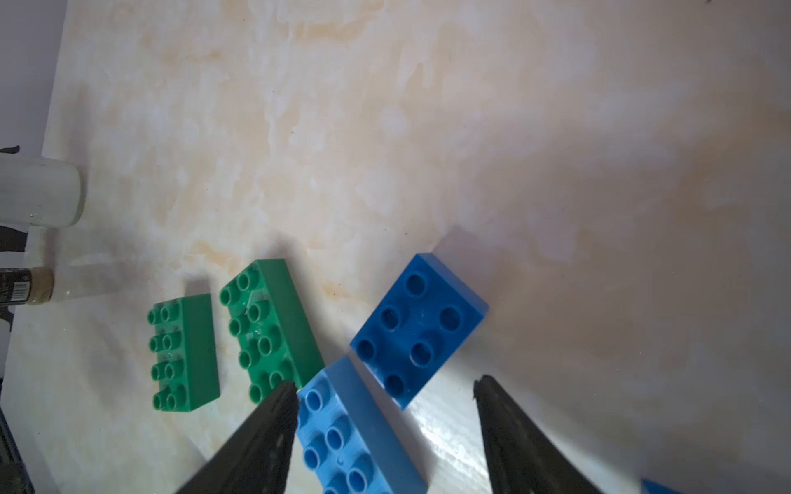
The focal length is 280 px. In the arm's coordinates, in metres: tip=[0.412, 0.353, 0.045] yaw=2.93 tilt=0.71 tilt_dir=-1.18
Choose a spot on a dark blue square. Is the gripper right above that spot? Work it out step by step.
Dark blue square: pixel (416, 329)
Where the gripper would land: (403, 384)
Offset right in the picture ≈ 0.006 m
Offset up in the picture ≈ 0.020 m
Picture right, in the arm's axes = (cos(yaw), sin(yaw)) = (cos(2.93), sin(2.93)) = (-0.978, 0.210)
Picture up, in the arm's axes = (-sin(yaw), cos(yaw)) = (-0.210, -0.978)
Move = offset right * picture right + offset up * picture up = 0.006 * (-0.978, 0.210) + 0.020 * (-0.210, -0.978) = (-0.010, -0.018) m
New position = tip + move = (0.412, 0.353) + (-0.010, -0.018) = (0.402, 0.335) m
Length of the move = sqrt((-0.010)^2 + (-0.018)^2) = 0.021 m
Lined up (within 0.02 m)? 0.021 >= 0.02, so no
